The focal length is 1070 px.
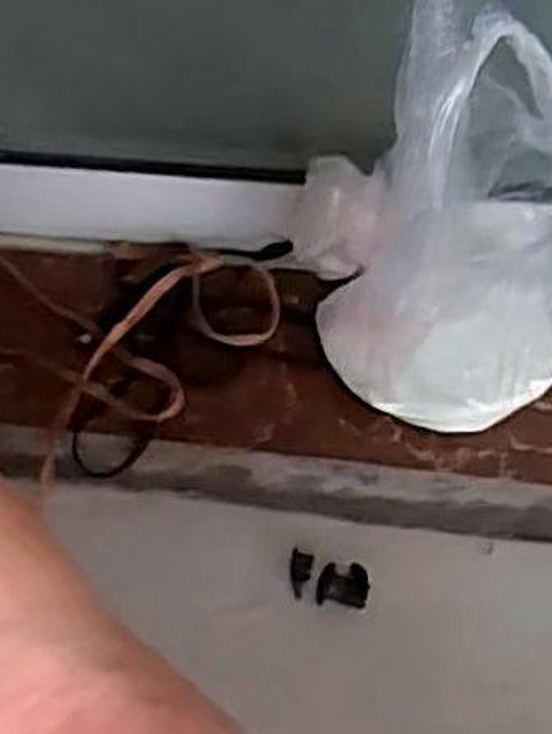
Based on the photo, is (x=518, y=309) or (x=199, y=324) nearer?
(x=518, y=309)

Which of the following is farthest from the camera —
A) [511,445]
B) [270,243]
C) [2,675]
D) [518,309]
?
[270,243]

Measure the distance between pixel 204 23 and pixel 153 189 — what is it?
11.4cm

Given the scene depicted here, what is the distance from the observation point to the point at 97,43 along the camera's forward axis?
55.0cm

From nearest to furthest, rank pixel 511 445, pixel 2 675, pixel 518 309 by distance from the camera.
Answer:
pixel 2 675 < pixel 518 309 < pixel 511 445

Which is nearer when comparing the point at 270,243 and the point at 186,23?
the point at 186,23

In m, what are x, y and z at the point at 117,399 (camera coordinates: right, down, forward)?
(-0.087, 0.018, 0.582)

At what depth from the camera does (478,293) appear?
1.603ft

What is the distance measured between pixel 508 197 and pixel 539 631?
0.738ft

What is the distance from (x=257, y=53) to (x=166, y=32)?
0.048 m

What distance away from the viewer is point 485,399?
0.547 meters

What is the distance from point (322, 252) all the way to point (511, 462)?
14.6 cm

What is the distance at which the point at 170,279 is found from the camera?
1.997ft

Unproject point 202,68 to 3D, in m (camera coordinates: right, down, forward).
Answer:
(-0.039, -0.159, 0.560)

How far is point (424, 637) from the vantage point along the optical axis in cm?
53.9

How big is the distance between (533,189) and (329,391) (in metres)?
0.153

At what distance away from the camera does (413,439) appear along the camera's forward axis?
1.867 ft

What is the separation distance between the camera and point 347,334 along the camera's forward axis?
0.555 m

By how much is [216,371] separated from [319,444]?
0.233 feet

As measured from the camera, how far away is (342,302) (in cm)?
54.7

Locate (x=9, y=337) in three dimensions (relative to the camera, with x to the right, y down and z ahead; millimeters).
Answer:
(-154, -17, 605)

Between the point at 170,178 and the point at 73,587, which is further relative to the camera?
the point at 170,178

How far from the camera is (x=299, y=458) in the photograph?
0.568 meters
